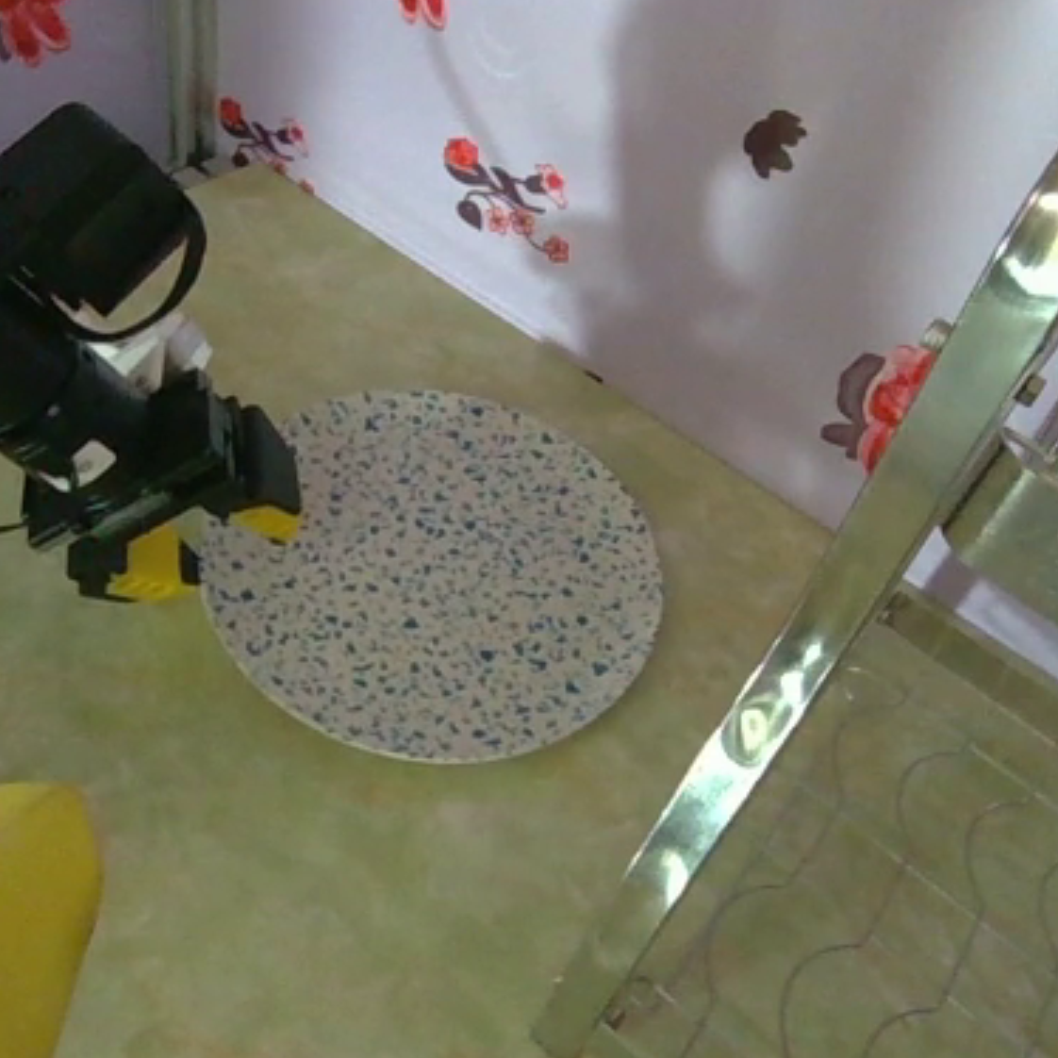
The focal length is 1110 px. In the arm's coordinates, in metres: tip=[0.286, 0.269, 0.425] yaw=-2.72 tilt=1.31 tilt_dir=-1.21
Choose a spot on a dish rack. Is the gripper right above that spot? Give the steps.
Dish rack: pixel (886, 564)
Spot straight below the gripper: below the image
Error right in the image ≈ 0.110 m
Error up in the image ≈ 0.155 m
Image right, in the arm's axes = (cos(yaw), sin(yaw)) = (cos(-2.72), sin(-2.72)) = (-0.912, -0.409)
Image up, in the arm's axes = (-sin(yaw), cos(yaw)) = (0.409, -0.912)
Move = error right × image right + error up × image up = 0.110 × (-0.912, -0.409) + 0.155 × (0.409, -0.912) = (-0.037, -0.186) m
Goal = tip + move = (0.286, 0.269) + (-0.037, -0.186) = (0.249, 0.083) m
Length of the move = √((-0.037)² + (-0.186)²) = 0.190 m
Lined up (within 0.02 m)? 0.190 ≥ 0.02, so no
